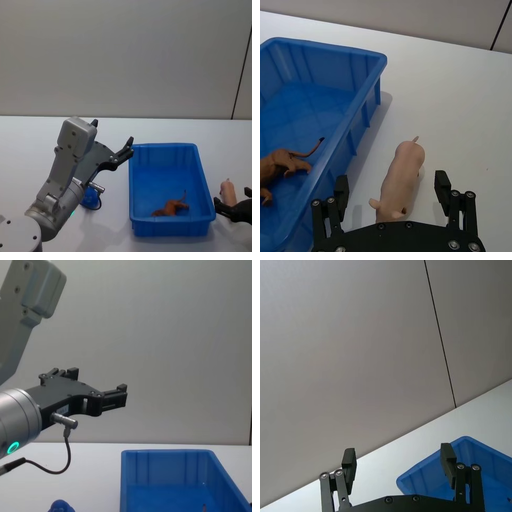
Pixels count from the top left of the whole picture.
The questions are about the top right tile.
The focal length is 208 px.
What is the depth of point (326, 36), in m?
0.446
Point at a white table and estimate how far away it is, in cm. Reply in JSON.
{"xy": [481, 105], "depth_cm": 30.8}
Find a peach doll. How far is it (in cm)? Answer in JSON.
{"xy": [401, 178], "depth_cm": 18.1}
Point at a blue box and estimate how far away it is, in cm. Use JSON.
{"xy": [373, 73], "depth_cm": 24.1}
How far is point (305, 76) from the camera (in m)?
0.325
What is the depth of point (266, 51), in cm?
28.4
